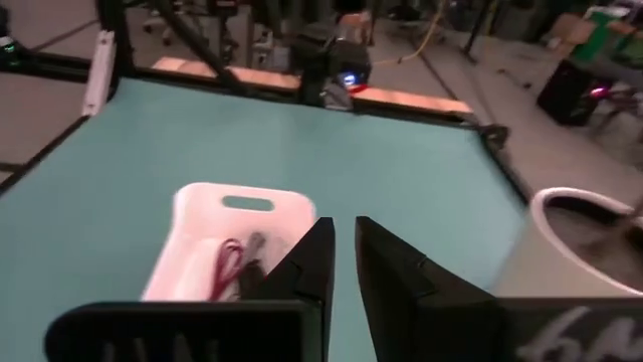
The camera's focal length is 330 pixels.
Q1. I want to know how far the point at (47,182) is from the camera. (in millimeters) No need to be exact.
A1. 409 mm

Q2. What's the range from the camera to the point at (402,16)? (in millimeters) No need to be exact.
A2. 3833 mm

Q3. Say the depth of the point at (153,233). (in millimeters) No need to be exact.
A3. 374 mm

Q4. Measure the straight-line distance from the point at (284,248) to the point at (402,16). (in millimeters) No need to be exact.
A4. 4133 mm

